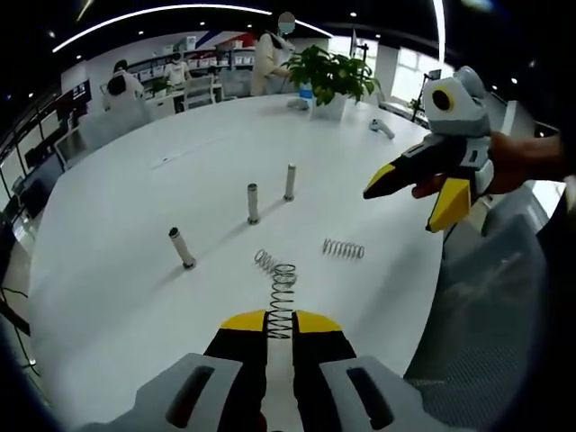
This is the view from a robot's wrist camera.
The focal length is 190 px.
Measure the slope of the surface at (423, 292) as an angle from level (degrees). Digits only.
0

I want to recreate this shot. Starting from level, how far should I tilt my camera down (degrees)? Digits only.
43

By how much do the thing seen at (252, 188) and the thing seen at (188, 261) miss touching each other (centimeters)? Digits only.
8.8

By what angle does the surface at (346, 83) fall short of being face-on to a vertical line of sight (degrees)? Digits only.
67

